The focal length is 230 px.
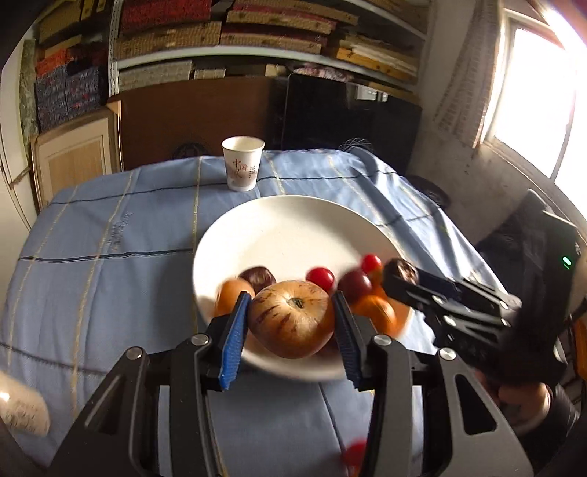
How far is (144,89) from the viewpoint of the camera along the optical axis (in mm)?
744

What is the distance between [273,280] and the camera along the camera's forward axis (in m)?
0.24

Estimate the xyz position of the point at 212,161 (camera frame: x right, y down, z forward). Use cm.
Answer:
(-17.1, -17.6, 45.2)

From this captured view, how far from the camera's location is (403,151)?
1.34 metres

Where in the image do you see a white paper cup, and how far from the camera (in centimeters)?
[242,163], 35.0 centimeters

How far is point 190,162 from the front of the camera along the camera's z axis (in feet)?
1.45

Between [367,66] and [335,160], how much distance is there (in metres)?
0.98

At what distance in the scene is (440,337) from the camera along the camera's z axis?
10.7 centimetres

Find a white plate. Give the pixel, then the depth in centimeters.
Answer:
(294, 227), 32.9 centimeters

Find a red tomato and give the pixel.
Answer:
[354, 455]

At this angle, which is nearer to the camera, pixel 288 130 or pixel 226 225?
pixel 226 225

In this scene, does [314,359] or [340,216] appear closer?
[314,359]

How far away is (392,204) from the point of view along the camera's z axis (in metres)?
0.41

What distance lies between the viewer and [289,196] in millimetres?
335

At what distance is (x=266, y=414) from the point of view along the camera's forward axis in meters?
0.16

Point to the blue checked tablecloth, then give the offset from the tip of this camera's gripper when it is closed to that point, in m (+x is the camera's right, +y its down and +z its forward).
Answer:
(110, 238), offset (-0.275, -0.041, 0.135)

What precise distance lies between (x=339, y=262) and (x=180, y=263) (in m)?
0.21

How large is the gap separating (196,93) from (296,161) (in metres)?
0.81

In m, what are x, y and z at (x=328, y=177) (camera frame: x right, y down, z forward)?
(0.086, -0.144, 0.483)

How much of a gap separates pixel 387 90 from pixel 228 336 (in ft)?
5.14
